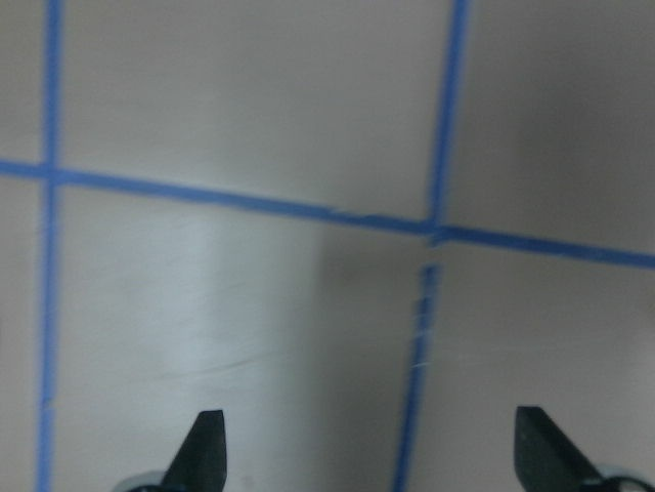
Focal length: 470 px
Query: Distance of point [631, 95] from the lens, in meters?
Result: 0.290 m
Query: What's the camera's distance to point [125, 276], in meters?
Result: 0.300 m
Query: Under 0.2 m from the camera, point [522, 207]?
Result: no
Query: From the camera, how far is point [359, 193], in meters?
Result: 0.295 m
Query: How far into the scene is point [534, 96], counting from the camera, in meters?
Result: 0.289 m
